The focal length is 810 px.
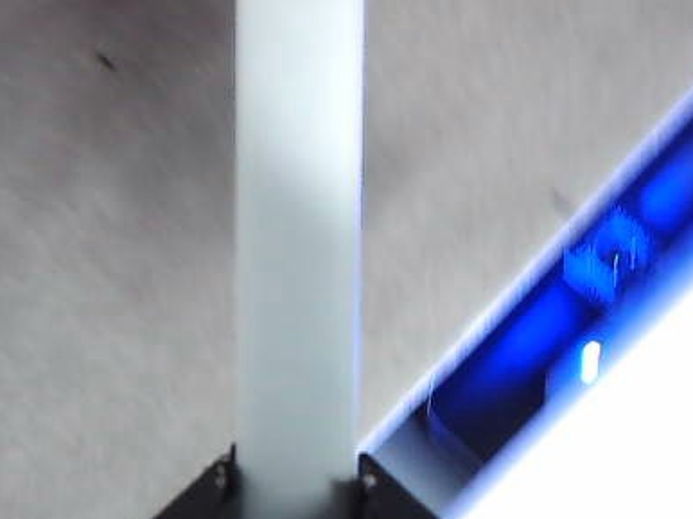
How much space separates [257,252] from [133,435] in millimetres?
192

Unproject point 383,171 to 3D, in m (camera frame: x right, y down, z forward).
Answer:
(0.012, -0.029, 0.274)

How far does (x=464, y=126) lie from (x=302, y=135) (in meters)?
0.173

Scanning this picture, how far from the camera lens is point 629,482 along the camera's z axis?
10.79 inches

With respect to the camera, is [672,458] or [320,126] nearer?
[320,126]

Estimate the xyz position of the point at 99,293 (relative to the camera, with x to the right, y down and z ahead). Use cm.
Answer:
(-8.6, 1.2, 27.8)

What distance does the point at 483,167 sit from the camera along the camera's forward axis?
272 mm

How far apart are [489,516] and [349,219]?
0.198 m

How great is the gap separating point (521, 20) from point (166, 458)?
0.188m

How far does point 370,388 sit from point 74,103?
0.139 meters

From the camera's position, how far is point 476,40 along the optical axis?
0.271 meters

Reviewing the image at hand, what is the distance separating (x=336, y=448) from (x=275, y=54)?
2.09 inches

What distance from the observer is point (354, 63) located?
108mm

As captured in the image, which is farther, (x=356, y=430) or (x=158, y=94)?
(x=158, y=94)

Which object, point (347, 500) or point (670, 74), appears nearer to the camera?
point (347, 500)

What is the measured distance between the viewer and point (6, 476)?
28.1cm

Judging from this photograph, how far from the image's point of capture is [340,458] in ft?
0.366

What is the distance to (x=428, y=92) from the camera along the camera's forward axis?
272mm

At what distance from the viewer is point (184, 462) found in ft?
0.914

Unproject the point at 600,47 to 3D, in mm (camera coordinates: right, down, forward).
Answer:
(80, -66, 270)

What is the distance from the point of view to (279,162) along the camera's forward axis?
10.7 centimetres
